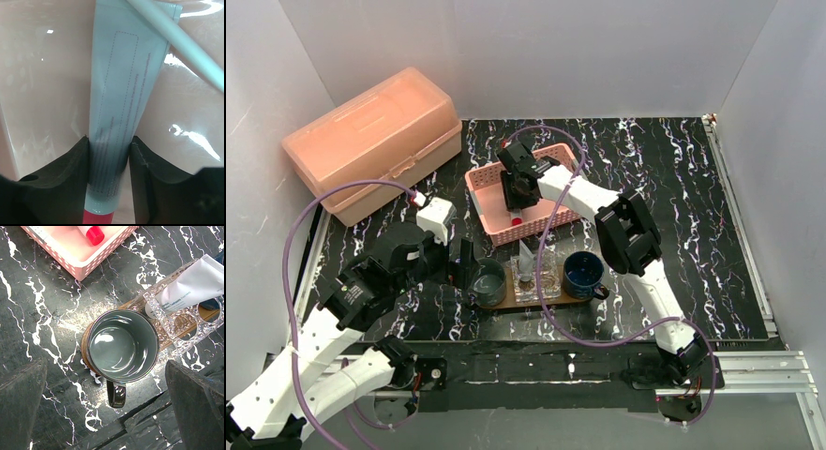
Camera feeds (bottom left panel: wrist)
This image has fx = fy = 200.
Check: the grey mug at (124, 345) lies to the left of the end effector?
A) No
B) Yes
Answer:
A) No
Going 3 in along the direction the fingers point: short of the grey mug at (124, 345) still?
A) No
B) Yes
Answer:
B) Yes
